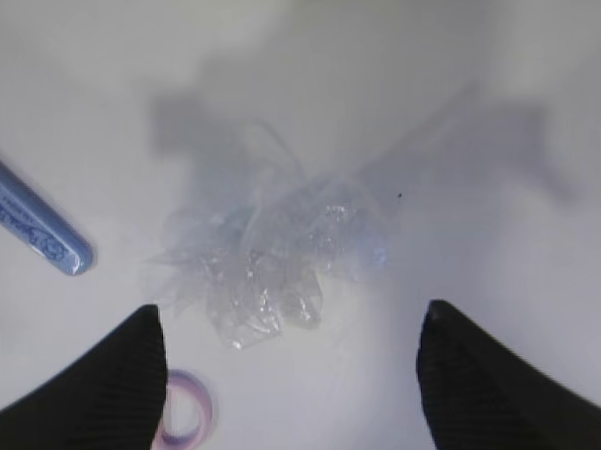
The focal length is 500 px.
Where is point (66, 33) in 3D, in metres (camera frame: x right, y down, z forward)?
(-0.098, -0.080, 0.207)

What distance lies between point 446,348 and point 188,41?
161 mm

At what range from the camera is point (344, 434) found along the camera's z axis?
0.716ft

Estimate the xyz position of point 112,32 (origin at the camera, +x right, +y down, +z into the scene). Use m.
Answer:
(-0.078, -0.080, 0.205)

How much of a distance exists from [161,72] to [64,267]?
0.093 metres

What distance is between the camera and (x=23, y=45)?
0.686ft

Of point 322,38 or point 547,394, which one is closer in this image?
point 547,394

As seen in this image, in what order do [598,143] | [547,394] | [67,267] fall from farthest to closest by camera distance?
1. [67,267]
2. [598,143]
3. [547,394]

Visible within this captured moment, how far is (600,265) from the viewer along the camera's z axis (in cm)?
20.0

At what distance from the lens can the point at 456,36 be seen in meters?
0.194

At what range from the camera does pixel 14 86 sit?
0.212 metres

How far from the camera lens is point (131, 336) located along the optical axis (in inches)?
3.91

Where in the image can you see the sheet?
(273,256)

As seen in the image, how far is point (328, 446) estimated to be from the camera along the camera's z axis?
8.64 inches

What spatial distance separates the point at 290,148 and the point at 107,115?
7.9 centimetres

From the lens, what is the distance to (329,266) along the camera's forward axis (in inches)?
8.25
